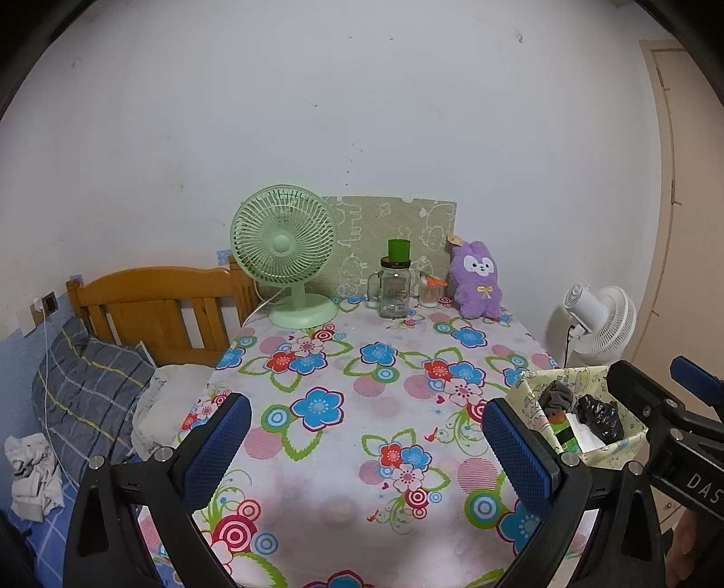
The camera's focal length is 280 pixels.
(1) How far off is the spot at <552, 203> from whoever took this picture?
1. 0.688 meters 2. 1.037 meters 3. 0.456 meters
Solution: 1.
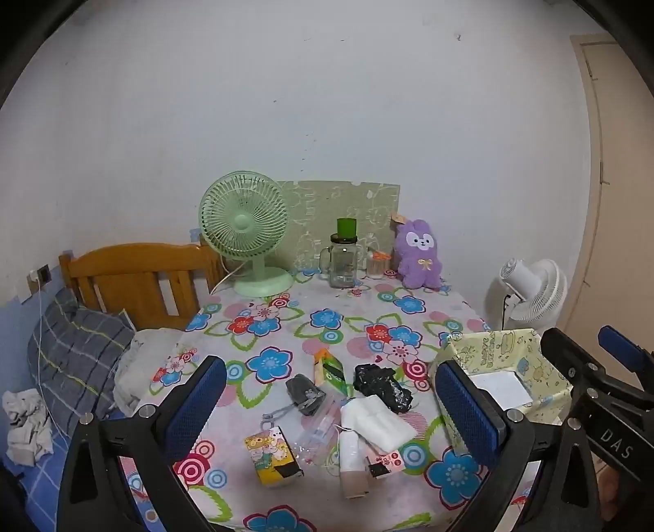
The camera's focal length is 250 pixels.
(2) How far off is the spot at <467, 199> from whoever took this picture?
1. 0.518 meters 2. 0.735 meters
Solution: 2.
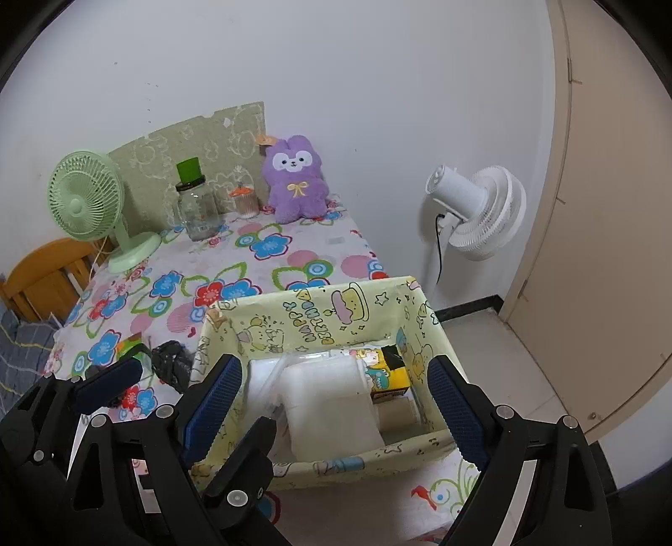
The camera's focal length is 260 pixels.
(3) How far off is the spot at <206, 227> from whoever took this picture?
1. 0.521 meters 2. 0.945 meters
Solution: 1.
